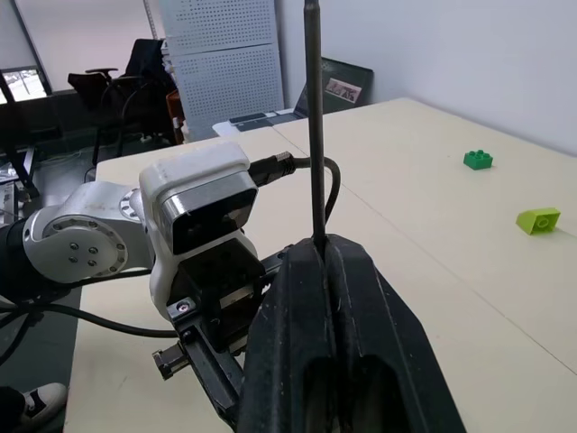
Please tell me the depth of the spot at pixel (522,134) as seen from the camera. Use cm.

65.4 centimetres.

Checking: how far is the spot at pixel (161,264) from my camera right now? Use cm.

18.5 centimetres.

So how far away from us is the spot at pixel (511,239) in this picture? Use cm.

41.9 centimetres.

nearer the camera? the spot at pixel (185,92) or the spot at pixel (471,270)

The spot at pixel (471,270).

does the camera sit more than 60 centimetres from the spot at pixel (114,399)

No.

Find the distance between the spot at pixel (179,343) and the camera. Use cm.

18.0 centimetres.

